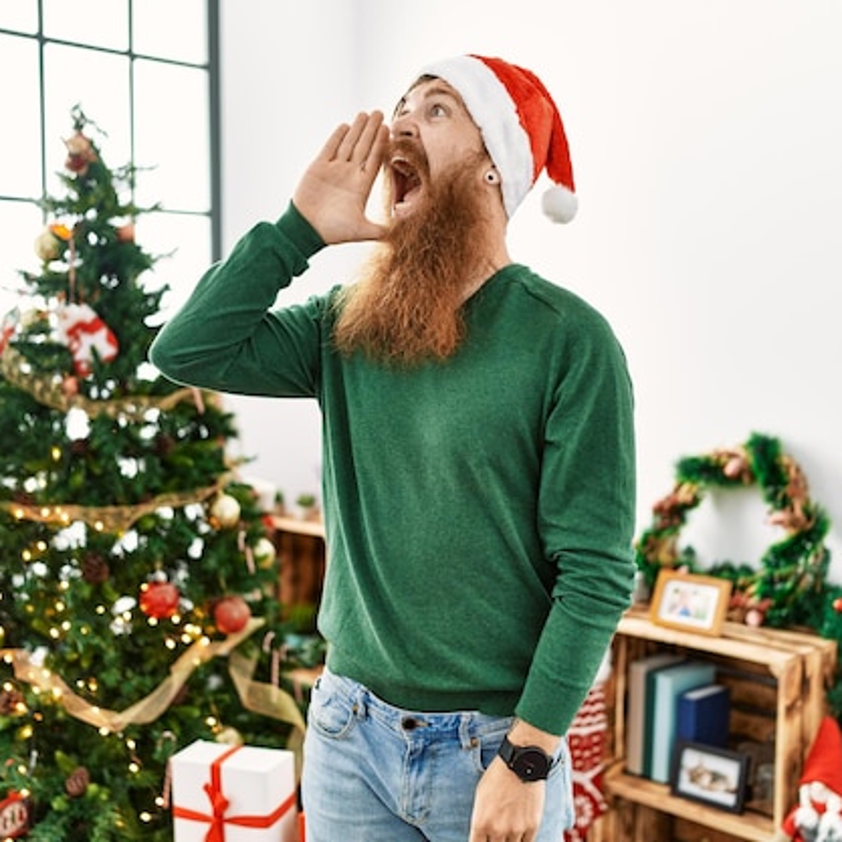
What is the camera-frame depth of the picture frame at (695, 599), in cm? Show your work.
Edge pixels: (652, 594), (728, 610)
Physical span parallel to the image plane: about 17.4 cm
Apparent span = sqrt((728 - 652)^2 + (610 - 594)^2) = 78 px
Focal length: about 1120 px
Depth = focal length * physical span / apparent span = 1120 * 17.4 / 78 = 249.8 cm
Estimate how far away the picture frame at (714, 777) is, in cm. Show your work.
Edge pixels: (671, 770), (748, 788)
Physical span parallel to the image plane: about 17.3 cm
Apparent span = sqrt((748 - 671)^2 + (788 - 770)^2) = 79 px
Depth = focal length * physical span / apparent span = 1120 * 17.3 / 79 = 245.3 cm
